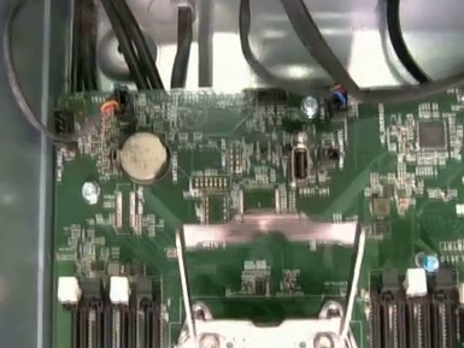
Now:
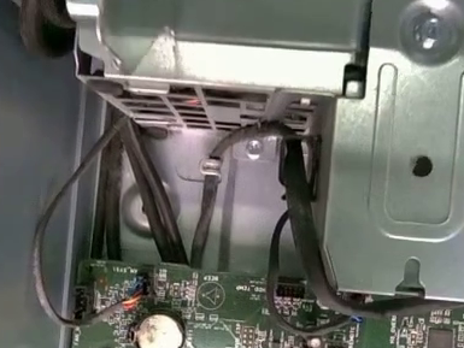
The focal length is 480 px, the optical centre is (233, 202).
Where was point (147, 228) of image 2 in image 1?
[125, 69]
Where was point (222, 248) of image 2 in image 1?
[201, 80]
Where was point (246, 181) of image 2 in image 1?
[219, 12]
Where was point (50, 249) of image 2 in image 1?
[22, 56]
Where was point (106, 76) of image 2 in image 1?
out of view
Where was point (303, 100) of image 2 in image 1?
out of view
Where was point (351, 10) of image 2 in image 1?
out of view
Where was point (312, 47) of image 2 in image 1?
out of view
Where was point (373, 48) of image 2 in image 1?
out of view
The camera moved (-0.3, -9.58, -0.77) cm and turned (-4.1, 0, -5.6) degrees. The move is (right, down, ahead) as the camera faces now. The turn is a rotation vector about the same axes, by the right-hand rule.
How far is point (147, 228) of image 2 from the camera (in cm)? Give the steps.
Match in image 1: (125, 69)
Lens distortion: small
Without the rotation = (125, 69) rotated by (4.1, 0, 5.6) degrees = (138, 21)
Parallax in y = 21 - 228 = -207 px
Pixels from centre = 21 - 202 = -181 px
Depth = (focal length × move down - pixels from centre × move ahead) / parallax = (480 × (-9.58) - (-181) × (-0.77)) / (-207) = (-4598.4 - 139.37) / (-207) = -4737.77 / (-207) = 22.9 cm
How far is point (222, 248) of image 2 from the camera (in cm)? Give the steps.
Match in image 1: (201, 80)
Lens distortion: small
Without the rotation = (201, 80) rotated by (4.1, 0, 5.6) degrees = (214, 40)
Parallax in y = 40 - 248 = -208 px
Pixels from centre = 40 - 202 = -162 px
Depth = (focal length × move down - pixels from centre × move ahead) / parallax = (480 × (-9.58) - (-162) × (-0.77)) / (-208) = (-4598.4 - 124.74) / (-208) = -4723.14 / (-208) = 22.7 cm
